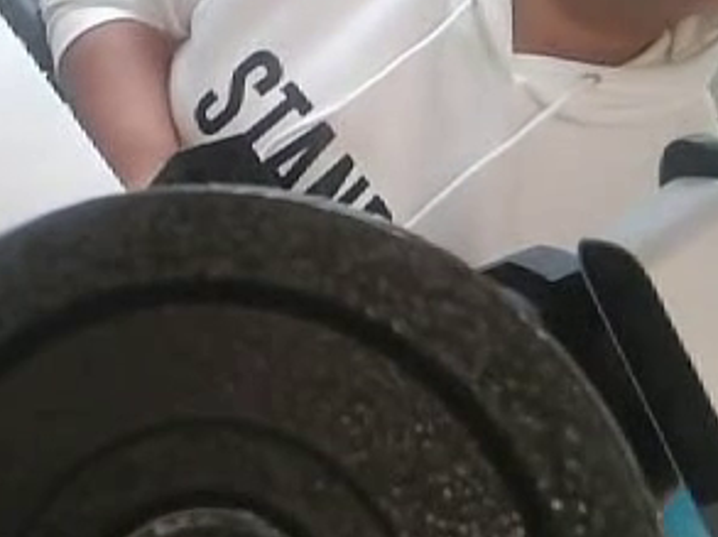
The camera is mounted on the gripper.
### What distance separates the white hoodie at column 390, row 74 from the camera? [meters] Roughly is fine. Just the number.
0.79

### How far away does the spot at pixel column 567, row 185 sit from the point where this was shot? [meters] Roughly is fine. Just the number.
0.79

### For the log: distance between the white hoodie at column 390, row 74 and the spot at pixel column 613, row 158? [meters] Roughly is fine. Just the number.
0.15

### Which is at a greater distance from the camera, the spot at pixel column 680, row 55 or the spot at pixel column 540, row 469?
spot at pixel column 680, row 55

### Need the farther of the spot at pixel column 297, row 253 and the spot at pixel column 613, row 158 from the camera.
spot at pixel column 613, row 158

